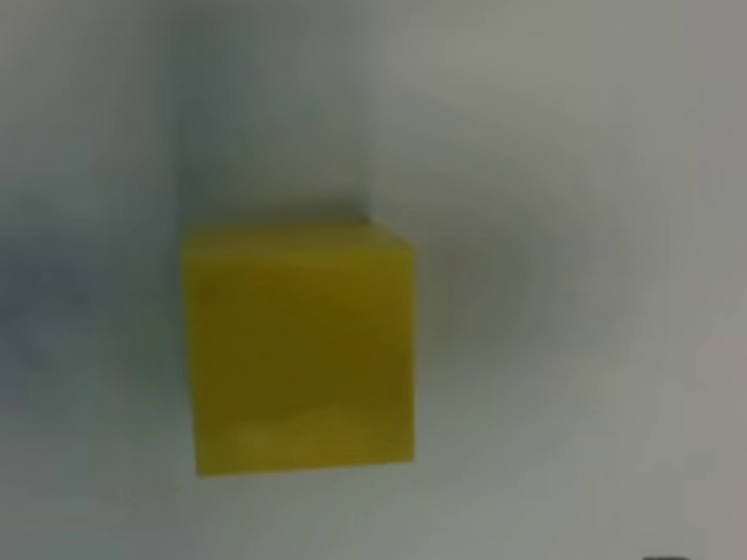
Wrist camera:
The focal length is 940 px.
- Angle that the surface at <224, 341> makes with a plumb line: 87 deg
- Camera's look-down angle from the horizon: 75 deg
